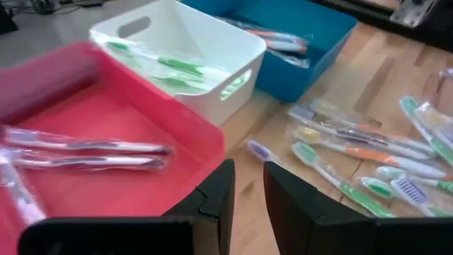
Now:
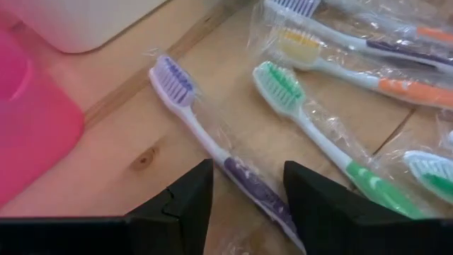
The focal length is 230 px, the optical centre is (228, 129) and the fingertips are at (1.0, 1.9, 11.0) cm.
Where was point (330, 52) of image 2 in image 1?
[323, 136]
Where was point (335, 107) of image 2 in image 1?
[330, 160]
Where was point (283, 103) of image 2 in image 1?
[308, 159]
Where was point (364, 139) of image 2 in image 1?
[344, 174]
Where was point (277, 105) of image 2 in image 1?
[305, 160]
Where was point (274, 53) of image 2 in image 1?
[299, 137]
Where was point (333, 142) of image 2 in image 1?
[331, 175]
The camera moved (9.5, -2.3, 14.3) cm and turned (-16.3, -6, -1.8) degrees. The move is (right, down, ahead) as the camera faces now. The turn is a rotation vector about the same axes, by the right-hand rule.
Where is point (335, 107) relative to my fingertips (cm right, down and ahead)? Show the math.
In image 1: (330, 160)
Lens distortion: small
With the camera's turn undone = (330, 160) rotated by (16.3, 6, 1.8) degrees = (360, 98)
Shift in x = 360 − 335 = 25 px
Pixels from centre = 360 − 228 = 132 px
Depth = (focal length × move right − pixels from centre × move ahead) ÷ shift = (230 × 9.5 − 132 × 14.3) ÷ 25 = (2185 − 1887.6) ÷ 25 = 297.4 ÷ 25 = 11.9 cm
Right of the camera = (x − centre x) × depth ÷ focal length = (335 − 228) × 11.9 ÷ 230 = 5.5 cm
Down from the camera = (y − centre y) × depth ÷ focal length = (107 − 129) × 11.9 ÷ 230 = -1.1 cm
From the fingertips = (right, down, depth) − fingertips = (5.5, -1.1, 11.9) − (1.0, 1.9, 11.0) = (4.5, -3.0, 0.9) cm
Would the fingertips close on that exact spot? no
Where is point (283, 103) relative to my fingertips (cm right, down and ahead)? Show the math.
In image 1: (308, 159)
Lens distortion: small
With the camera's turn undone = (308, 159) rotated by (16.3, 6, 1.8) degrees = (336, 96)
Shift in x = 336 − 283 = 53 px
Pixels from centre = 336 − 228 = 108 px
Depth = (focal length × move right − pixels from centre × move ahead) ÷ shift = (230 × 9.5 − 108 × 14.3) ÷ 53 = (2185 − 1544.4) ÷ 53 = 640.6 ÷ 53 = 12.1 cm
Right of the camera = (x − centre x) × depth ÷ focal length = (283 − 228) × 12.1 ÷ 230 = 2.9 cm
Down from the camera = (y − centre y) × depth ÷ focal length = (103 − 129) × 12.1 ÷ 230 = -1.4 cm
From the fingertips = (right, down, depth) − fingertips = (2.9, -1.4, 12.1) − (1.0, 1.9, 11.0) = (1.9, -3.3, 1.1) cm
Would the fingertips close on that exact spot? no
